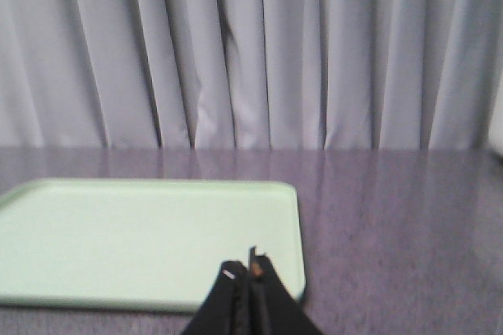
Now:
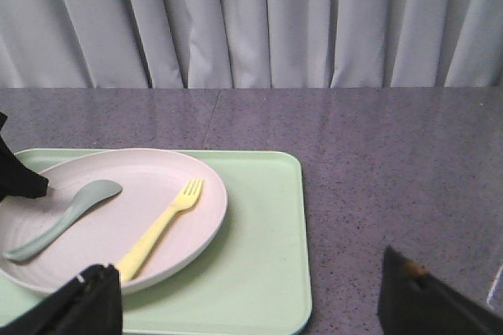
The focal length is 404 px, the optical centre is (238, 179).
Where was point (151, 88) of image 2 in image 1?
[161, 147]
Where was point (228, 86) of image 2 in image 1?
[231, 147]
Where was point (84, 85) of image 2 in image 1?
[100, 145]
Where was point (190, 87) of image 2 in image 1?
[196, 147]
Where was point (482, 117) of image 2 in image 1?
[465, 167]
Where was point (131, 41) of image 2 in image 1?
[146, 105]
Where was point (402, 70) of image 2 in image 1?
[388, 132]
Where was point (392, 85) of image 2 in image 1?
[381, 147]
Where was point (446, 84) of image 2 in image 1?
[430, 147]
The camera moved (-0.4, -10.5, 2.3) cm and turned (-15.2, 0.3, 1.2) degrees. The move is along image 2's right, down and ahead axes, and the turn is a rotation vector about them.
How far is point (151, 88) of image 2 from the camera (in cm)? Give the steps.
Match in image 1: (161, 147)
Lens distortion: small
Corrected for the turn = (161, 147) rotated by (15.2, -0.3, -1.2) degrees = (152, 36)
Parallax in y = 36 - 88 = -52 px
Pixels from centre = 36 - 179 = -143 px
Depth = (focal length * move down - pixels from centre * move ahead) / parallax = (404 * (-10.5) - (-143) * 2.3) / (-52) = (-4242 - (-328.9)) / (-52) = -3913.1 / (-52) = 75.3 cm
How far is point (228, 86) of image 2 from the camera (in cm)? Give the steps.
Match in image 1: (231, 147)
Lens distortion: small
Corrected for the turn = (231, 147) rotated by (15.2, -0.3, -1.2) degrees = (227, 34)
Parallax in y = 34 - 86 = -52 px
Pixels from centre = 34 - 179 = -145 px
Depth = (focal length * move down - pixels from centre * move ahead) / parallax = (404 * (-10.5) - (-145) * 2.3) / (-52) = (-4242 - (-333.5)) / (-52) = -3908.5 / (-52) = 75.2 cm
